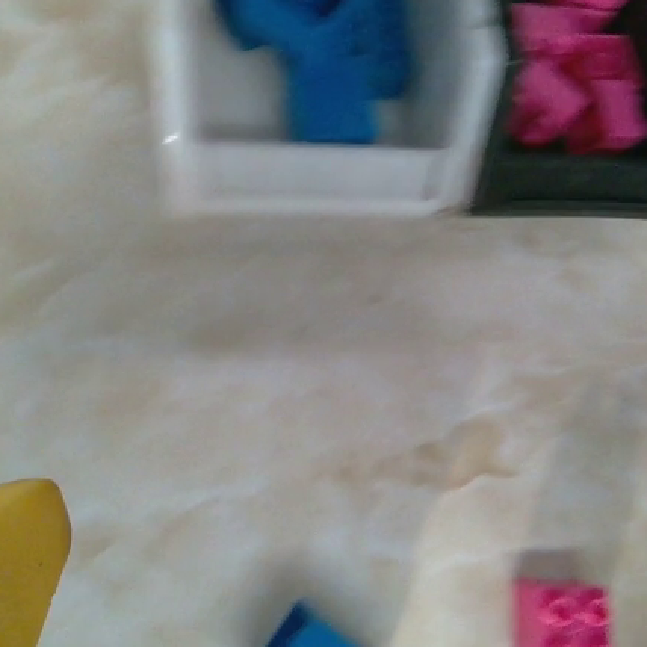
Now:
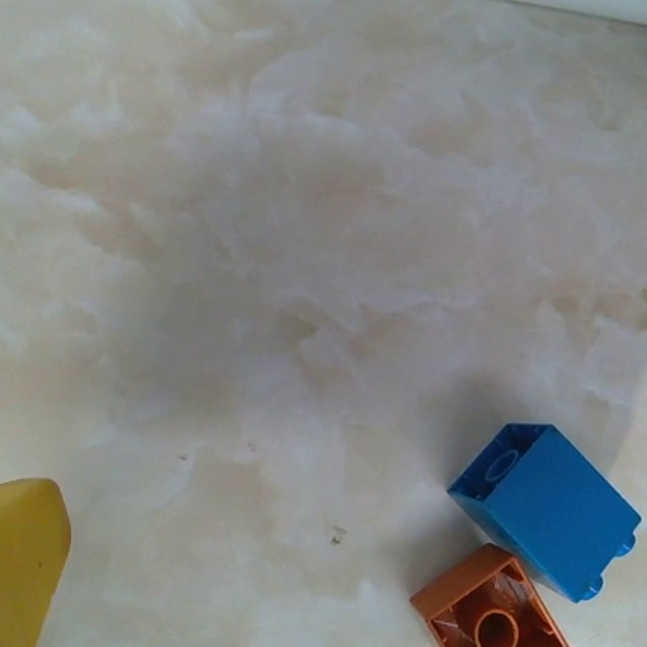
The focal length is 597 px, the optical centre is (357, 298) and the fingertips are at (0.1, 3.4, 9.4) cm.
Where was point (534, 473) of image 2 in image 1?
out of view
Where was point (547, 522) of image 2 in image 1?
out of view
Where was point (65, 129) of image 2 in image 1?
out of view
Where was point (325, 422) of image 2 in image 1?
[123, 634]
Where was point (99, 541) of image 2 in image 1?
out of view
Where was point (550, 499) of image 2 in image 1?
out of view
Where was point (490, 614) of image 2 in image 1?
out of view
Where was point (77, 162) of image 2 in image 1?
out of view
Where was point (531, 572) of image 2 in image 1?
out of view
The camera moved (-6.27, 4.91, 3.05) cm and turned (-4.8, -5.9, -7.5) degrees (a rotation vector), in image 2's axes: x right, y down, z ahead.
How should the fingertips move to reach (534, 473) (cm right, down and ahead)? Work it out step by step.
Match in image 1: out of view, so can't triangulate
Depth by eye ≈ 16.8 cm
Right of the camera = (x - centre x) · depth / focal length = (534 - 357) · 16.8 / 597 = 5.0 cm
Down from the camera = (y - centre y) · depth / focal length = (473 - 298) · 16.8 / 597 = 4.9 cm
Offset = (right, down, depth) - fingertips = (5.0, 4.9, 16.8) - (0.1, 3.4, 9.4) = (4.9, 1.5, 7.4) cm
Between the fingers? no
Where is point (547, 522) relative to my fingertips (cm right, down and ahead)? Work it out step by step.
Match in image 1: out of view, so can't triangulate
Depth by eye ≈ 16.6 cm
Right of the camera = (x - centre x) · depth / focal length = (547 - 357) · 16.6 / 597 = 5.3 cm
Down from the camera = (y - centre y) · depth / focal length = (522 - 298) · 16.6 / 597 = 6.2 cm
Offset = (right, down, depth) - fingertips = (5.3, 6.2, 16.6) - (0.1, 3.4, 9.4) = (5.2, 2.8, 7.2) cm
Between the fingers? no
